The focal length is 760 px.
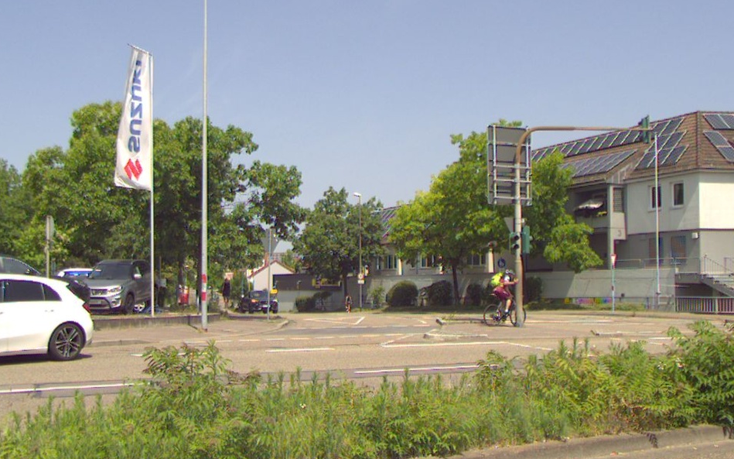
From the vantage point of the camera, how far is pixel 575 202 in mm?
51174

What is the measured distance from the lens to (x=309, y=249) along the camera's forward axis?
70.6m

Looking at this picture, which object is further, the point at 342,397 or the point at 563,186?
the point at 563,186

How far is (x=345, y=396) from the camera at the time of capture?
685 centimetres

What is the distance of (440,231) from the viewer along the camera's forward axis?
57.4 meters

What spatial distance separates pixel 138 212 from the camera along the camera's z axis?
101 ft

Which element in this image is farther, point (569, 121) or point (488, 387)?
point (569, 121)

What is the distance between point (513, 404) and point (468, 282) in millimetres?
50551

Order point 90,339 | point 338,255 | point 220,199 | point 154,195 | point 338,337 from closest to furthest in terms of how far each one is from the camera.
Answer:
point 90,339 → point 338,337 → point 154,195 → point 220,199 → point 338,255

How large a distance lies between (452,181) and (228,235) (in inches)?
907

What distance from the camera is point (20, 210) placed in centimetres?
7483

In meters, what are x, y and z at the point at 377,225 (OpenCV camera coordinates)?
(0.75, -0.34, 71.05)

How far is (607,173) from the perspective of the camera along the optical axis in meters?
49.3

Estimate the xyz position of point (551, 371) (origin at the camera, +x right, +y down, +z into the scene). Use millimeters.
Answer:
(1910, 1447, 8240)

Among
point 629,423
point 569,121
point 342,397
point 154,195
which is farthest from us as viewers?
point 154,195

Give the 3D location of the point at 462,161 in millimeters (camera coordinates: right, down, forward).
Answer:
(5854, -4040, 49058)

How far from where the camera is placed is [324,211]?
69.4 meters

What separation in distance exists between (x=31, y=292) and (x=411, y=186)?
49.7 meters

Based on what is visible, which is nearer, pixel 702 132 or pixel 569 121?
pixel 569 121

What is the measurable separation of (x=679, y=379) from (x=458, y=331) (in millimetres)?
11374

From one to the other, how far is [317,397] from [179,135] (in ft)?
77.9

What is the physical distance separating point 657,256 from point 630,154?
6668mm

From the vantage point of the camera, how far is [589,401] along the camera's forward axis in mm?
7424
